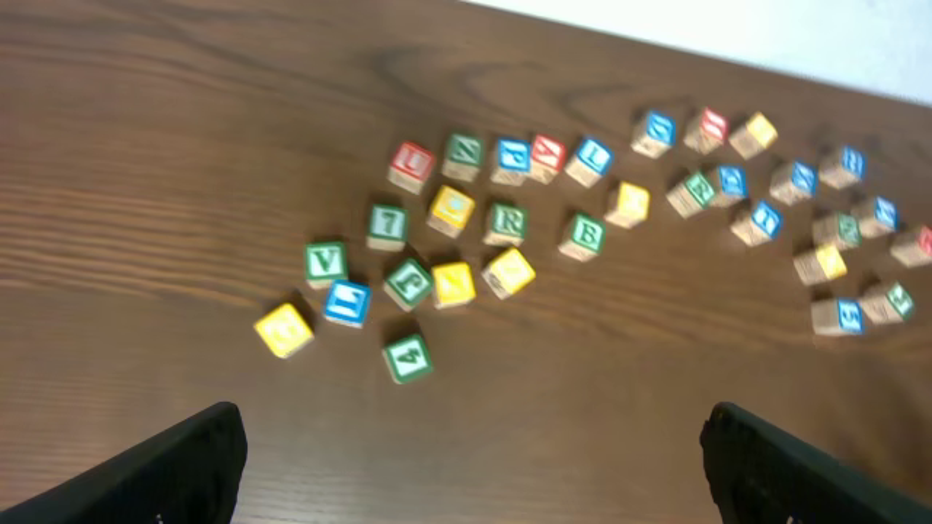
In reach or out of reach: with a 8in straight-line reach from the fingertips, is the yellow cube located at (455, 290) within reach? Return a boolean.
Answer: False
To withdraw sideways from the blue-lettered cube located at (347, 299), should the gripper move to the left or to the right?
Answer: Right
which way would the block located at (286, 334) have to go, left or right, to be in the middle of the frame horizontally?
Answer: Right
